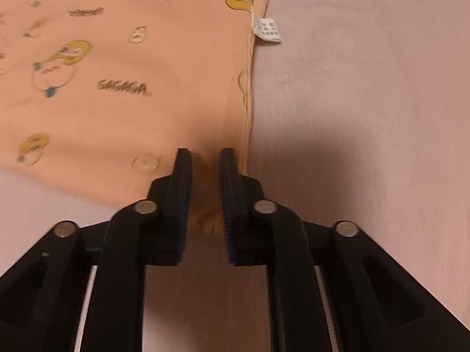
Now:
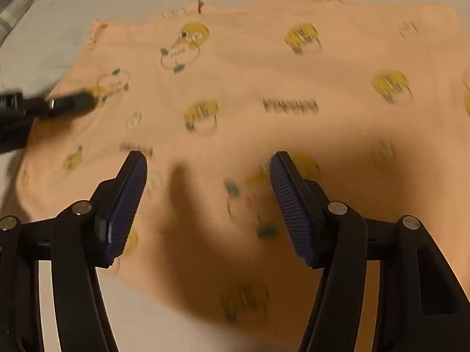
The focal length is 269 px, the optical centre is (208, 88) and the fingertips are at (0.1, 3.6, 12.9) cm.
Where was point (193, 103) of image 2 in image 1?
[38, 25]
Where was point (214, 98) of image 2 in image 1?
[47, 18]
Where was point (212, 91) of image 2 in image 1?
[51, 16]
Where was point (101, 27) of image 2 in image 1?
out of view
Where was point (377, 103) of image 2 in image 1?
[149, 2]
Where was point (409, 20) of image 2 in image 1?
out of view
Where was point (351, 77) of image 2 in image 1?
out of view
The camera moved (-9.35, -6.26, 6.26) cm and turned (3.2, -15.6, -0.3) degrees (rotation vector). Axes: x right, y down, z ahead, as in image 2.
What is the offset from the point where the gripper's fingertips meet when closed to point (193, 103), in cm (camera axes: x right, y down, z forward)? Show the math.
In image 1: (38, 25)
Lens distortion: too large to triangulate
Depth ≈ 19.4 cm
Right of the camera = (x - centre x) × depth / focal length = (193 - 208) × 19.4 / 269 = -1.1 cm
Down from the camera = (y - centre y) × depth / focal length = (103 - 88) × 19.4 / 269 = 1.1 cm
Offset = (right, down, depth) - fingertips = (-1.1, 1.1, 19.4) - (0.1, 3.6, 12.9) = (-1.2, -2.5, 6.5) cm
Would closing now pinch that exact spot? no
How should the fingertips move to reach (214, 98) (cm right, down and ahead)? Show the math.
In image 1: (47, 18)
Lens distortion: too large to triangulate
Depth ≈ 19.0 cm
Right of the camera = (x - centre x) × depth / focal length = (214 - 208) × 19.0 / 269 = 0.4 cm
Down from the camera = (y - centre y) × depth / focal length = (98 - 88) × 19.0 / 269 = 0.7 cm
Offset = (right, down, depth) - fingertips = (0.4, 0.7, 19.0) - (0.1, 3.6, 12.9) = (0.3, -2.9, 6.1) cm
Would closing now pinch that exact spot? no
